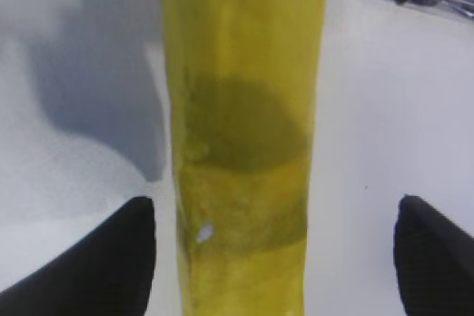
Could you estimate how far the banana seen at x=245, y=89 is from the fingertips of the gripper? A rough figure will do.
~2 in
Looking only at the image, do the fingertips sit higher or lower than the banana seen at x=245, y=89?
lower
